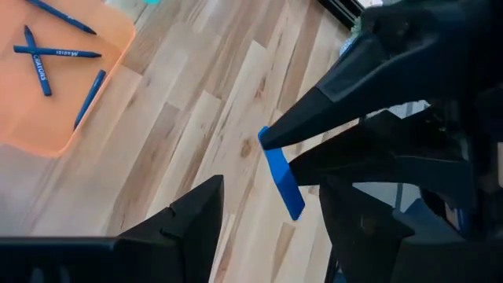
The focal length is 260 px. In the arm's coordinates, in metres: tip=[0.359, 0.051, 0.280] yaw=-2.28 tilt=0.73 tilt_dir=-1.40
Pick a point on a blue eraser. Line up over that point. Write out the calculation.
Blue eraser: pixel (284, 178)
Spot straight below the gripper: (276, 188)
Gap right in the image ≈ 0.000 m
Gap up in the image ≈ 0.004 m
Image right, in the arm's axes = (cos(yaw), sin(yaw)) = (cos(-2.28), sin(-2.28)) = (-0.651, -0.759)
Image up, in the arm's axes = (-sin(yaw), cos(yaw)) = (0.759, -0.651)
Move = gap right × image right + gap up × image up = 0.000 × (-0.651, -0.759) + 0.004 × (0.759, -0.651) = (0.003, -0.003) m
Target = tip + move = (0.359, 0.051) + (0.003, -0.003) = (0.362, 0.048) m
Distance to move = √(0.003² + (-0.003)²) = 0.004 m
Lined up to begin with (within 0.02 m)? 0.004 < 0.02, so yes
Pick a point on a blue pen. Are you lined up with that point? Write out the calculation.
Blue pen: pixel (98, 81)
Spot straight below the gripper: (276, 188)
Gap right in the image ≈ -0.090 m
Gap up in the image ≈ 0.148 m
Image right, in the arm's axes = (cos(yaw), sin(yaw)) = (cos(-2.28), sin(-2.28)) = (-0.651, -0.759)
Image up, in the arm's axes = (-sin(yaw), cos(yaw)) = (0.759, -0.651)
Move = gap right × image right + gap up × image up = -0.090 × (-0.651, -0.759) + 0.148 × (0.759, -0.651) = (0.171, -0.028) m
Target = tip + move = (0.359, 0.051) + (0.171, -0.028) = (0.530, 0.023) m
Distance to move = √(0.171² + (-0.028)²) = 0.173 m
Lined up (within 0.02 m)? 0.173 ≥ 0.02, so no
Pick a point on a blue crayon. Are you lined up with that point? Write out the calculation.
Blue crayon: pixel (20, 49)
Spot straight below the gripper: (276, 188)
Gap right in the image ≈ -0.172 m
Gap up in the image ≈ 0.165 m
Image right, in the arm's axes = (cos(yaw), sin(yaw)) = (cos(-2.28), sin(-2.28)) = (-0.651, -0.759)
Image up, in the arm's axes = (-sin(yaw), cos(yaw)) = (0.759, -0.651)
Move = gap right × image right + gap up × image up = -0.172 × (-0.651, -0.759) + 0.165 × (0.759, -0.651) = (0.237, 0.023) m
Target = tip + move = (0.359, 0.051) + (0.237, 0.023) = (0.596, 0.074) m
Distance to move = √(0.237² + 0.023²) = 0.238 m
Lined up (within 0.02 m)? 0.238 ≥ 0.02, so no
